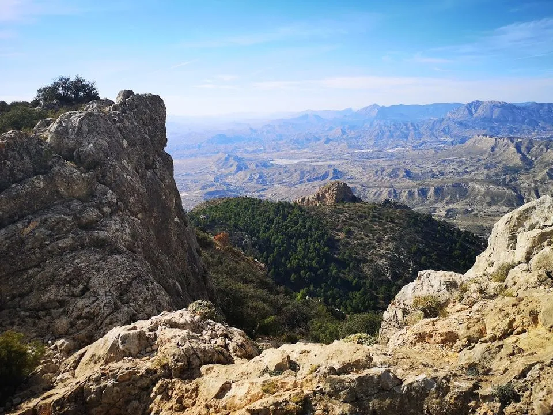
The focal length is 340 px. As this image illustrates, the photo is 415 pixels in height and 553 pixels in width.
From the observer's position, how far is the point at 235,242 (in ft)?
213

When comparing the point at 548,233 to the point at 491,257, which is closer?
the point at 548,233

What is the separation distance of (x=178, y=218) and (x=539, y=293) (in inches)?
751

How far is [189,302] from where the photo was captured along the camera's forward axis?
58.6ft

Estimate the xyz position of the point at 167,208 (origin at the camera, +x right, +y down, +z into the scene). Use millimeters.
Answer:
(-6549, 87, 20453)

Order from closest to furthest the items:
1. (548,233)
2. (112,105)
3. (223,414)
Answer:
(223,414) < (548,233) < (112,105)

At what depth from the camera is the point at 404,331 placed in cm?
1246

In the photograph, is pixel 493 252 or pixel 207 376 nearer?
pixel 207 376

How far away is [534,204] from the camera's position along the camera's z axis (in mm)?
15664

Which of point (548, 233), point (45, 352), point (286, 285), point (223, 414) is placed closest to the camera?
point (223, 414)

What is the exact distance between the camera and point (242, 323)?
967 inches

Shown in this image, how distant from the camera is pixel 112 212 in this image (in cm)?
1617

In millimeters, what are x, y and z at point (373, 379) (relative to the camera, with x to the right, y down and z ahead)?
(2076, 3678, 7254)

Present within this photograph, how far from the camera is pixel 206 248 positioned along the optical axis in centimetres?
4369

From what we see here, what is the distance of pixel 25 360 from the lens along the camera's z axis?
29.6ft

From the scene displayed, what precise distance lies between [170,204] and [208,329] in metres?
12.0

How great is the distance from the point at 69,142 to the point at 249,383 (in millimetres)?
16231

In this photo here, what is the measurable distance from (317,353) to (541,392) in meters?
4.71

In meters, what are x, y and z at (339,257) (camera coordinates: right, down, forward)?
(12.42, 9.92, 66.75)

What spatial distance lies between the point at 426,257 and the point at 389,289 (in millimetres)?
14016

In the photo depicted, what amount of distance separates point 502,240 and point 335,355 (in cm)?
1210

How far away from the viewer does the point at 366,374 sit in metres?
7.36

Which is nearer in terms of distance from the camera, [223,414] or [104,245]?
[223,414]
